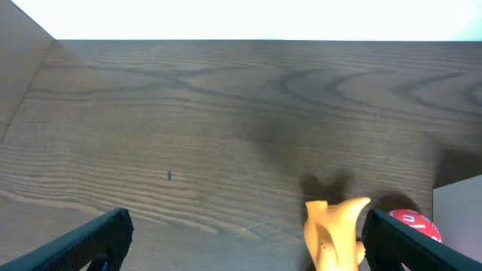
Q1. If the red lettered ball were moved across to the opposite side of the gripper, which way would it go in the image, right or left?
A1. left

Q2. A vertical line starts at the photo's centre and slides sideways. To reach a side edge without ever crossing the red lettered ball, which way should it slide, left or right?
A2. left

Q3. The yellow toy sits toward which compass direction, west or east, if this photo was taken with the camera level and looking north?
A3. east

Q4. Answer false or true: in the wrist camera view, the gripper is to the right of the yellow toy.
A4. false

